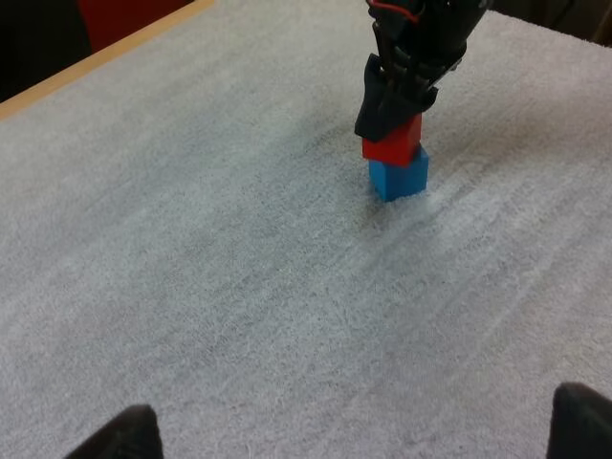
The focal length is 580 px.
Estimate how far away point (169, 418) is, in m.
0.360
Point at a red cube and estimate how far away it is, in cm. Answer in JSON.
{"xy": [394, 143], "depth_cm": 41.6}
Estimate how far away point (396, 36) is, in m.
0.352
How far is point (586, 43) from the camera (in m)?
0.560
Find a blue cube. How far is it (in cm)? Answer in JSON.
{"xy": [399, 178], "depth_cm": 44.3}
